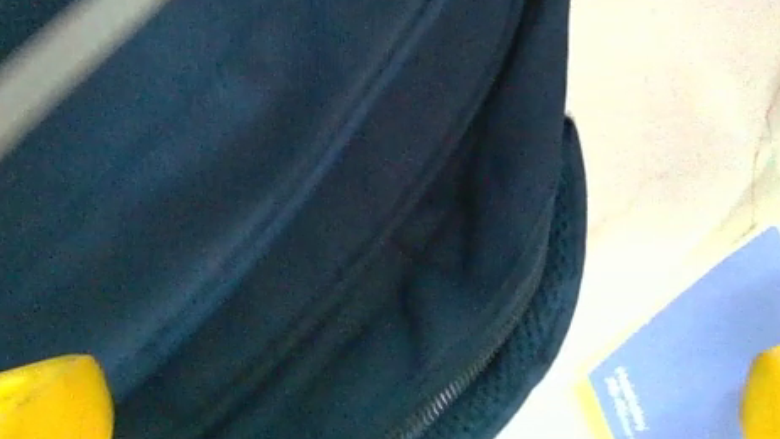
what correction lines the end effector up with the backpack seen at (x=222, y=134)? horizontal and vertical
No need to be exact.
left 0.04 m, up 0.01 m
From the tips of the fingers, how far forward along the approach axis is the backpack? No need to be exact.
0.06 m
